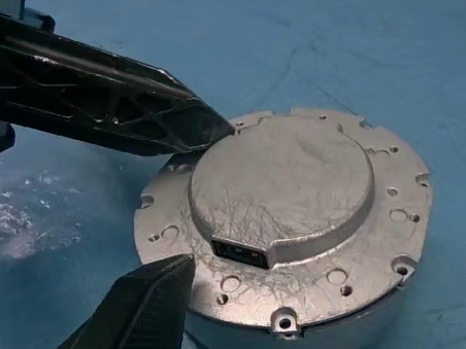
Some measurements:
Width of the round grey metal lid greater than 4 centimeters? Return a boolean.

True

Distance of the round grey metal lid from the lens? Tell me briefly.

It's roughly 11.5 centimeters from the lens.

